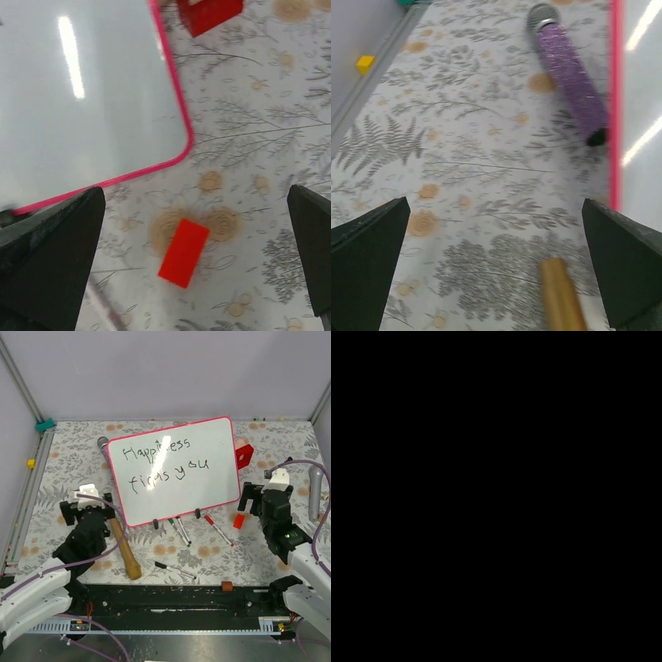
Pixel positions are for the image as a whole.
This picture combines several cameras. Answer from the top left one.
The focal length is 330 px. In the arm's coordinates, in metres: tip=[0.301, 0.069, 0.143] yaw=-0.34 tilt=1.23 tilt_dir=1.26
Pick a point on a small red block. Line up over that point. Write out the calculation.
Small red block: pixel (184, 253)
Where the gripper would land: (209, 231)
Offset right in the image ≈ -0.021 m
Offset up in the image ≈ -0.019 m
Image right, in the arm's axes = (cos(yaw), sin(yaw)) = (cos(-0.34), sin(-0.34)) = (0.943, -0.333)
Image up, in the arm's axes = (-sin(yaw), cos(yaw)) = (0.333, 0.943)
Move = offset right · image right + offset up · image up = -0.021 · (0.943, -0.333) + (-0.019) · (0.333, 0.943) = (-0.026, -0.011) m
Target = tip + move = (0.301, 0.069) + (-0.026, -0.011) = (0.275, 0.058) m
Distance to move = √((-0.026)² + (-0.011)²) = 0.028 m
Lined up before moving (within 0.02 m)? 0.028 ≥ 0.02, so no
